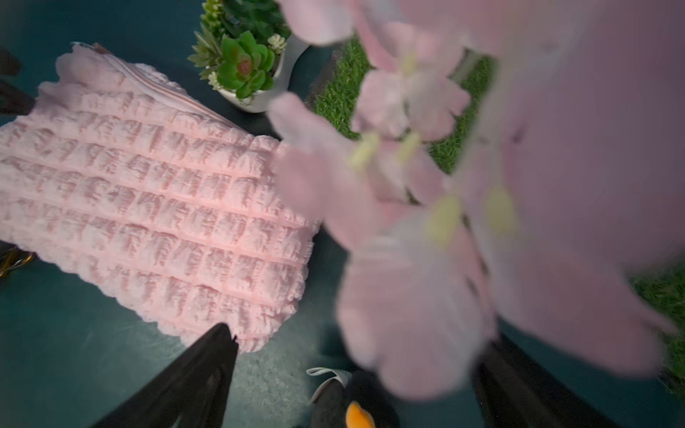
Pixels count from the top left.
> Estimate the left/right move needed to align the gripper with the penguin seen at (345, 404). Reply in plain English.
The side offset from the fingertips to the penguin seen at (345, 404) works out to 0.3 centimetres to the left.
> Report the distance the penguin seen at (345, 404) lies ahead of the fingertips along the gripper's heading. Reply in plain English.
The penguin seen at (345, 404) lies ahead of the gripper tips, along the gripper axis, by 3.1 centimetres.
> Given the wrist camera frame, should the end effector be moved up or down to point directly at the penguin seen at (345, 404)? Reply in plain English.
For pointing at the penguin seen at (345, 404), the required shift in the wrist image is down.
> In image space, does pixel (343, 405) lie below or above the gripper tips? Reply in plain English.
Pixel (343, 405) appears below the gripper tips in the picture.
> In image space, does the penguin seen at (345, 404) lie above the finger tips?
No.
